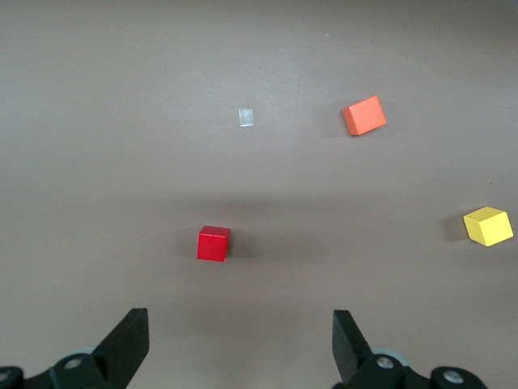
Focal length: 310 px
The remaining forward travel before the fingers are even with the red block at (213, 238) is 0.38 m.
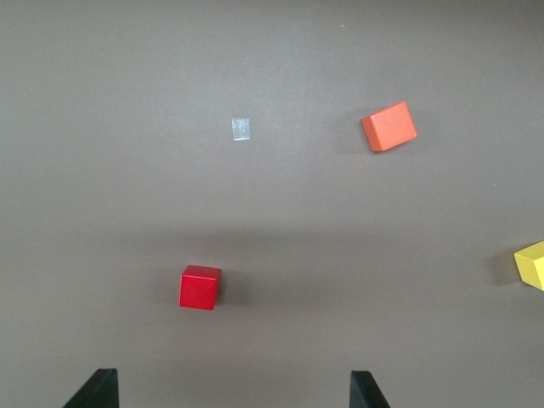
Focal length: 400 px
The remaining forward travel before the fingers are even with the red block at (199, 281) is 0.38 m.
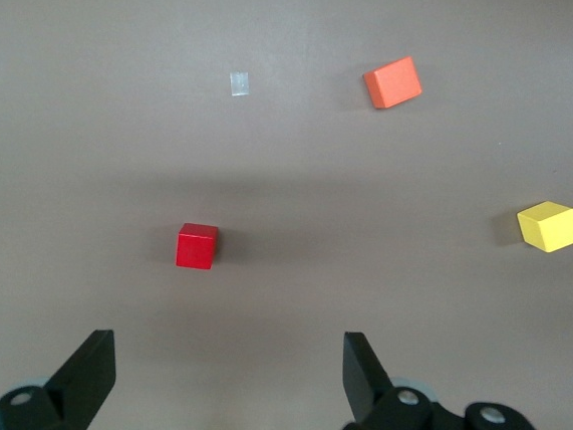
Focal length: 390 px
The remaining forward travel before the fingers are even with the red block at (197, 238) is 0.36 m.
